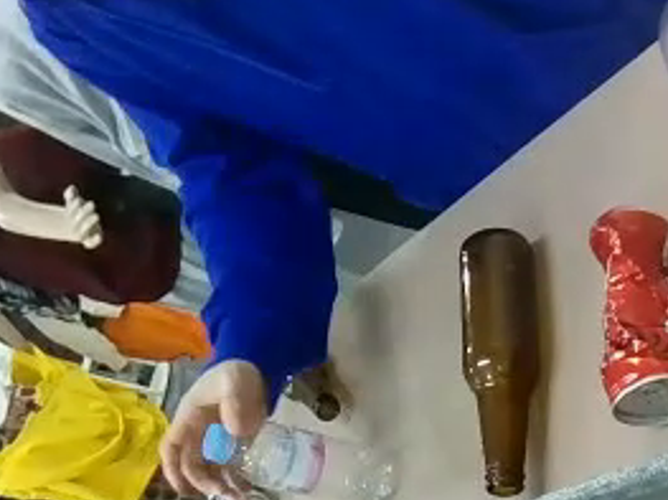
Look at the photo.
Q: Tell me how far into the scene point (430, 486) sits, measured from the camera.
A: Looks like 72.9 cm.
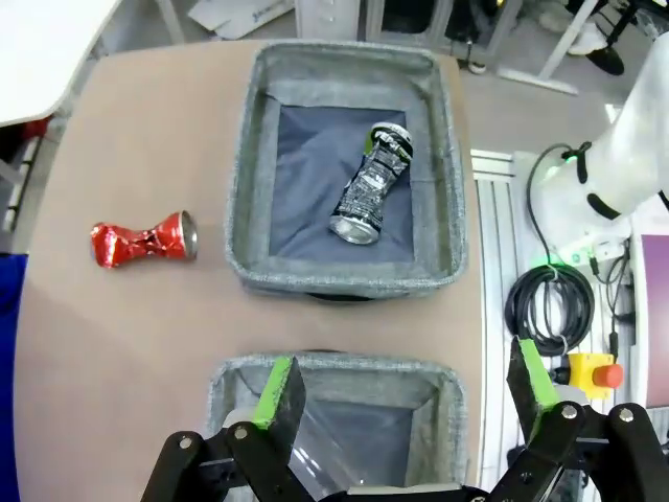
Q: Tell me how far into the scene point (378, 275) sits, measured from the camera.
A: Looks like 40.9 cm.
